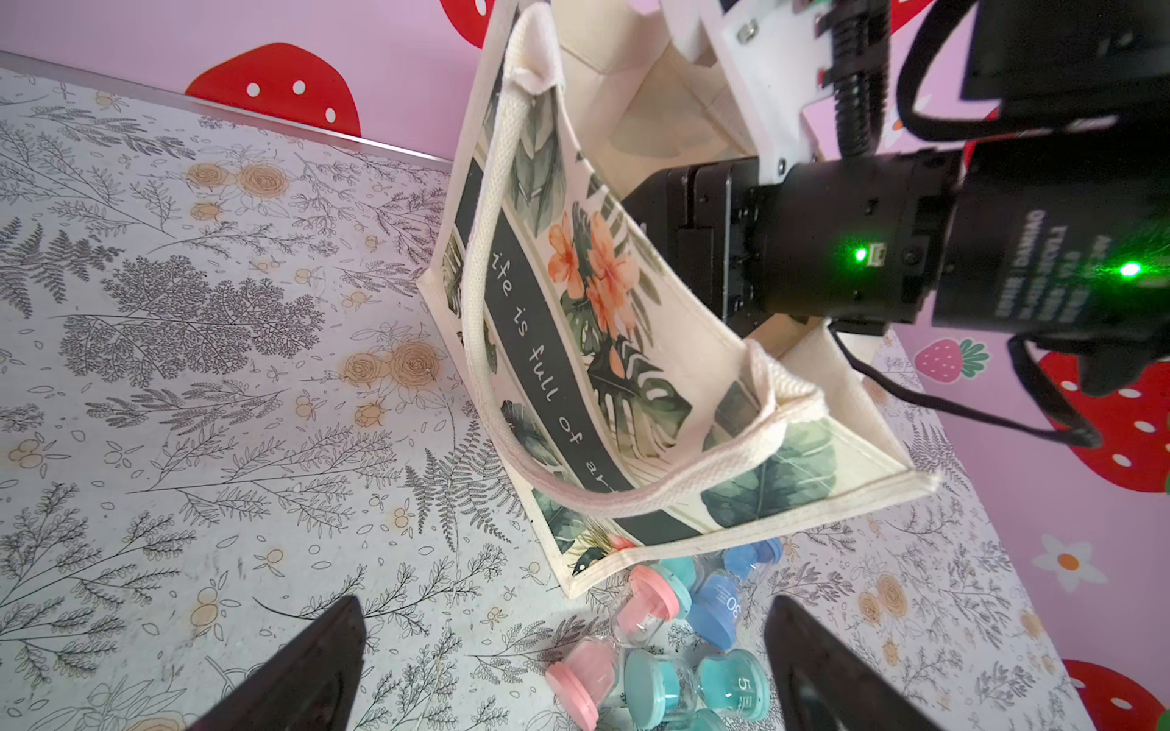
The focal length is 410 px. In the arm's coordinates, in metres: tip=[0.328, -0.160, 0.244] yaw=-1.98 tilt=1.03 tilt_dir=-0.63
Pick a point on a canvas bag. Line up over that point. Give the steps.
Canvas bag: pixel (633, 329)
Spot straight below the gripper: (458, 625)
Gap right in the image: about 0.029 m
Gap up in the image: about 0.088 m
Image right, in the arm's axes = (cos(yaw), sin(yaw)) = (cos(-1.98), sin(-1.98)) = (-0.398, -0.917)
Image up, in the arm's axes = (-sin(yaw), cos(yaw)) = (0.917, -0.398)
Move = gap right * image right + gap up * image up = 0.029 * (-0.398, -0.917) + 0.088 * (0.917, -0.398) = (0.069, -0.062) m
Goal = tip + move = (0.328, -0.160) + (0.069, -0.062) = (0.397, -0.222) m
Distance to move = sqrt(0.069^2 + (-0.062)^2) = 0.093 m
Lined up to begin with (within 0.02 m)? 0.093 >= 0.02, so no
